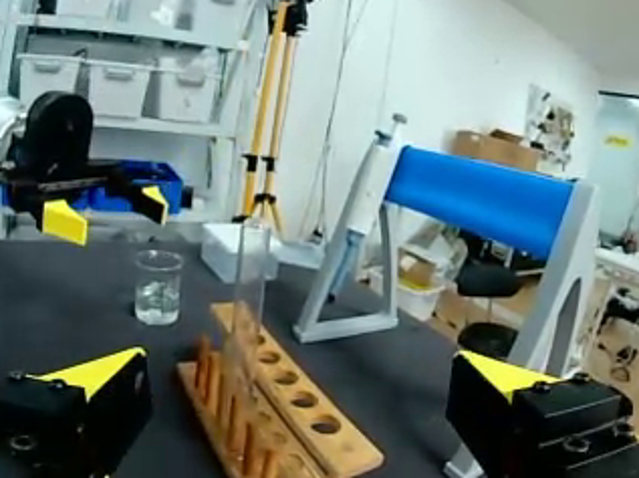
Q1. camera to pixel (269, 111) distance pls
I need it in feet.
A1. Around 8.1 feet

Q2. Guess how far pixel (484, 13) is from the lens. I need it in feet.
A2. Around 10.9 feet

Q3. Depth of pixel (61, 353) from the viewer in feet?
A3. Around 1.3 feet

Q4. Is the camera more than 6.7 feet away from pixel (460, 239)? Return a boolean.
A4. True

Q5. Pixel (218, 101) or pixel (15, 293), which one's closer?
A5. Pixel (15, 293)

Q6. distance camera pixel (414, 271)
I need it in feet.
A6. Around 7.8 feet

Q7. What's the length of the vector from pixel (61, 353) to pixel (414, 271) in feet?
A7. Around 7.0 feet

